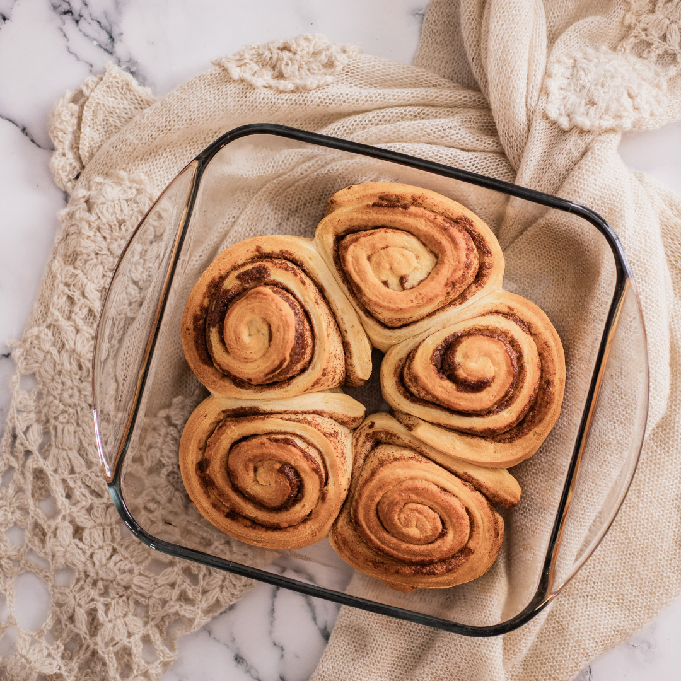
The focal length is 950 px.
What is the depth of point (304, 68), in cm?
48.4
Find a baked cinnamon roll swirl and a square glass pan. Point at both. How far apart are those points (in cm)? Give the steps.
Baked cinnamon roll swirl: at (272, 323), depth: about 43.0 cm
Square glass pan: at (297, 205), depth: about 47.5 cm
Offset in the image plane: about 6.0 cm
Depth offset = 47.5 - 43.0 = 4.5 cm
Total distance = sqrt(offset in the image plane^2 + depth offset^2) = sqrt(6.0^2 + 4.5^2) = 7.5 cm
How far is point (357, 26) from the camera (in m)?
0.503
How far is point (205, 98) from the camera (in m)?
0.485
